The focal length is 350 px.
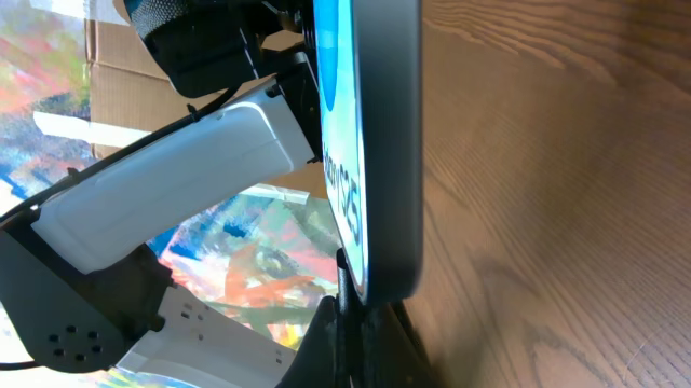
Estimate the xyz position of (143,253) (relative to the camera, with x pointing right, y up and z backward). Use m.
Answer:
(-0.170, -0.052, -0.296)

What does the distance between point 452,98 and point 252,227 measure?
657 mm

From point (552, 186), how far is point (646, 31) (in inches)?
5.39

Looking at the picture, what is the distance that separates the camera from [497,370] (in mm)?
347

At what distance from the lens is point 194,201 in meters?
0.240

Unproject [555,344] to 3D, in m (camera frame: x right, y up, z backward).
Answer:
(0.180, -0.128, -0.292)

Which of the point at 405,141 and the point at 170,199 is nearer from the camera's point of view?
the point at 405,141

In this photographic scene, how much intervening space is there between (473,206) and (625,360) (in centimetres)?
21.7

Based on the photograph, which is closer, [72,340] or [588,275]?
[72,340]

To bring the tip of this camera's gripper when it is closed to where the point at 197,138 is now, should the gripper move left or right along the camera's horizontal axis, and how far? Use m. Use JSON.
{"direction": "left", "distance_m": 0.093}

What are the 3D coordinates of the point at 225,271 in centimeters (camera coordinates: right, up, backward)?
(-34.7, -23.4, -103.6)

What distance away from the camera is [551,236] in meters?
0.315

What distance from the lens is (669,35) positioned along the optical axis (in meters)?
0.251

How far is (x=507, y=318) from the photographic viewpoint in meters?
0.345

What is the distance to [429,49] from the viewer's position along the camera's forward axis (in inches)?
24.52

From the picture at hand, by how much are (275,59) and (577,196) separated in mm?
270

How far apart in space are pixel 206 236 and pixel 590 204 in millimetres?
900

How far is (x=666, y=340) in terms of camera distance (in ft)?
0.726

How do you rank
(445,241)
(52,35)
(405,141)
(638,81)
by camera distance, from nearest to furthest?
(405,141)
(638,81)
(445,241)
(52,35)

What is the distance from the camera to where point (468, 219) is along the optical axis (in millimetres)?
435

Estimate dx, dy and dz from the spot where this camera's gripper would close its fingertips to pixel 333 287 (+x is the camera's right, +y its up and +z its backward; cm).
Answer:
(-2.9, -26.9, -102.7)

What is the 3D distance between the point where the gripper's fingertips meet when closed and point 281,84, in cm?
16.1

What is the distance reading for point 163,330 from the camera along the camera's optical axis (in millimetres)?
279

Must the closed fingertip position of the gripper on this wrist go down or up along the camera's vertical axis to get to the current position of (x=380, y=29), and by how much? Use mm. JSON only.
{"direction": "up", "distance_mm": 53}

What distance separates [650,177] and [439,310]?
28.2 centimetres

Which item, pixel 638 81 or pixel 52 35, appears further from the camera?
pixel 52 35

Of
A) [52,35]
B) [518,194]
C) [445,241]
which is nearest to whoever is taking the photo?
[518,194]
